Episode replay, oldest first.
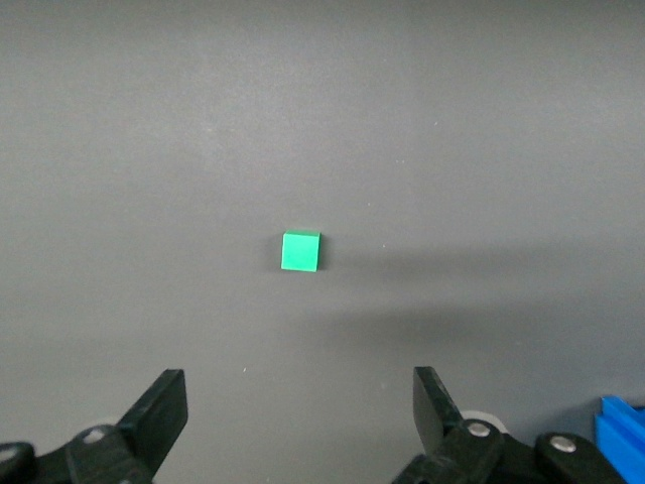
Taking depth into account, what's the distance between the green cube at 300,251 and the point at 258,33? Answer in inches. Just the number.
8.7
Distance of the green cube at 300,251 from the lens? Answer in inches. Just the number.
15.4
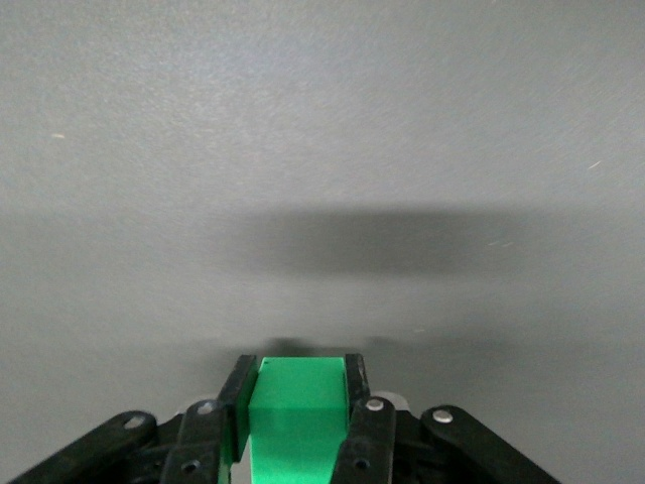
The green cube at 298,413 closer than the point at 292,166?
yep
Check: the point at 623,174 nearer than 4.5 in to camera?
nope
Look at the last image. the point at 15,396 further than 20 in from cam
nope
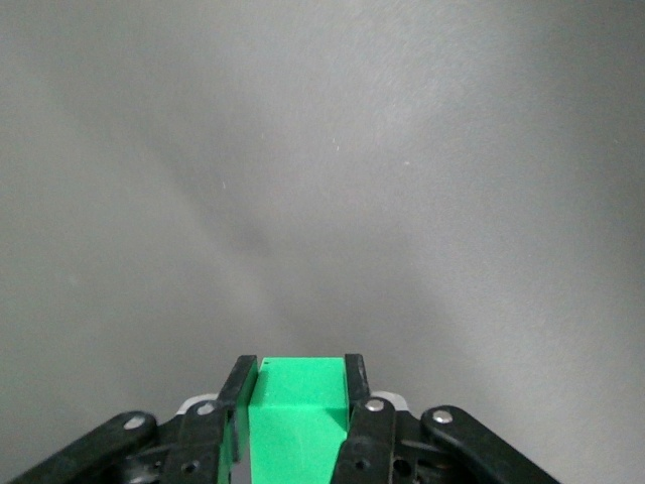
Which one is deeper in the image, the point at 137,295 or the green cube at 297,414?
point at 137,295
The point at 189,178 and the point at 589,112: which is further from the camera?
point at 189,178
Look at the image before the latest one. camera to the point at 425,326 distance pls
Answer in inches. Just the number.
7.1
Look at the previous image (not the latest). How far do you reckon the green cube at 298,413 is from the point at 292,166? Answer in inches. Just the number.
3.8
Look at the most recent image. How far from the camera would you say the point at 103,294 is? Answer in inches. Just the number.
12.8
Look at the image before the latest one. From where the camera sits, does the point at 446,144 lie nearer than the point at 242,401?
nope
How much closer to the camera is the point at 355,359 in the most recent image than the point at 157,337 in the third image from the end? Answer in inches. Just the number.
11.2
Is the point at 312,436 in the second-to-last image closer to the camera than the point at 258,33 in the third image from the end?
yep
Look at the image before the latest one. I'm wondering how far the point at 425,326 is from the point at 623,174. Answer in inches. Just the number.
4.2
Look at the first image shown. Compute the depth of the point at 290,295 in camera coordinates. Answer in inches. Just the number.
16.9
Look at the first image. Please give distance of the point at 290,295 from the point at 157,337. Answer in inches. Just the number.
6.3
